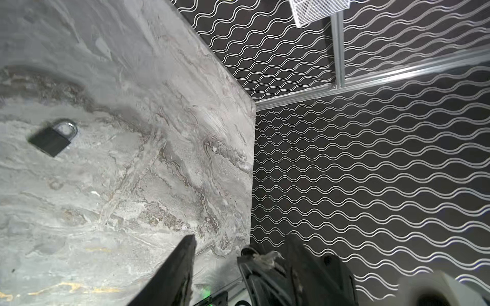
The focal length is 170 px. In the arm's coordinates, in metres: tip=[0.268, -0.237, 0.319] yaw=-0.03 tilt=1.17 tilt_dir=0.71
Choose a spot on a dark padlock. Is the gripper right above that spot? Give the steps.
Dark padlock: pixel (50, 140)
Going straight down, the gripper lands at: (46, 205)
Gap right in the picture ≈ -0.012 m (as if seen from straight overhead; perspective puts the point's pixel right of the landing spot)
Gap up in the picture ≈ 0.083 m
Picture right, in the arm's axes = (cos(yaw), sin(yaw)) = (cos(-0.03), sin(-0.03)) = (1.000, -0.030)
Picture up, in the arm's axes = (-sin(yaw), cos(yaw)) = (0.030, 1.000)
Move = gap right · picture right + gap up · picture up = -0.012 · (1.000, -0.030) + 0.083 · (0.030, 1.000) = (-0.010, 0.083) m
Goal = tip + move = (0.268, -0.237) + (-0.010, 0.083) = (0.258, -0.154) m
Distance to move = √((-0.010)² + 0.083²) = 0.084 m
Lined up (within 0.02 m)? 0.084 ≥ 0.02, so no
